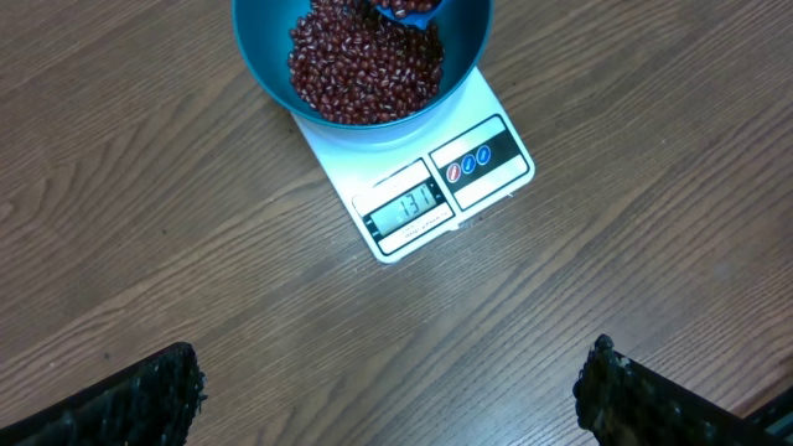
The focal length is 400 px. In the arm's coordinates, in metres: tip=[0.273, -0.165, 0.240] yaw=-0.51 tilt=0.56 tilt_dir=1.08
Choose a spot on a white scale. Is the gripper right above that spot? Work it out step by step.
White scale: at (419, 172)
Where the gripper would land: (397, 294)
Offset right in the picture ≈ 0.016 m
Offset up in the picture ≈ 0.101 m
Picture right, in the arm's axes = (cos(yaw), sin(yaw)) = (cos(-0.51), sin(-0.51)) = (0.873, -0.488)
Picture up, in the arm's axes = (-sin(yaw), cos(yaw)) = (0.488, 0.873)
Move = offset right × picture right + offset up × picture up = 0.016 × (0.873, -0.488) + 0.101 × (0.488, 0.873) = (0.063, 0.080) m
Goal = tip + move = (0.273, -0.165) + (0.063, 0.080) = (0.336, -0.085) m
Length of the move = √(0.063² + 0.080²) = 0.102 m
Lined up (within 0.02 m)? 0.102 ≥ 0.02, so no
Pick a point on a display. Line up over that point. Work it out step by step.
Display: at (416, 202)
Where the gripper would land: (397, 294)
Offset right in the picture ≈ 0.014 m
Offset up in the picture ≈ 0.077 m
Picture right, in the arm's axes = (cos(yaw), sin(yaw)) = (cos(-0.51), sin(-0.51)) = (0.873, -0.488)
Picture up, in the arm's axes = (-sin(yaw), cos(yaw)) = (0.488, 0.873)
Move = offset right × picture right + offset up × picture up = 0.014 × (0.873, -0.488) + 0.077 × (0.488, 0.873) = (0.050, 0.060) m
Goal = tip + move = (0.273, -0.165) + (0.050, 0.060) = (0.323, -0.105) m
Length of the move = √(0.050² + 0.060²) = 0.078 m
Lined up already (within 0.02 m)? 0.078 ≥ 0.02, so no
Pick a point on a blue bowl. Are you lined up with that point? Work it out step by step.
Blue bowl: at (265, 17)
Where the gripper would land: (397, 294)
Offset right in the picture ≈ -0.098 m
Offset up in the picture ≈ 0.200 m
Picture right, in the arm's axes = (cos(yaw), sin(yaw)) = (cos(-0.51), sin(-0.51)) = (0.873, -0.488)
Picture up, in the arm's axes = (-sin(yaw), cos(yaw)) = (0.488, 0.873)
Move = offset right × picture right + offset up × picture up = -0.098 × (0.873, -0.488) + 0.200 × (0.488, 0.873) = (0.012, 0.222) m
Goal = tip + move = (0.273, -0.165) + (0.012, 0.222) = (0.285, 0.057) m
Length of the move = √(0.012² + 0.222²) = 0.222 m
Lined up (within 0.02 m)? 0.222 ≥ 0.02, so no
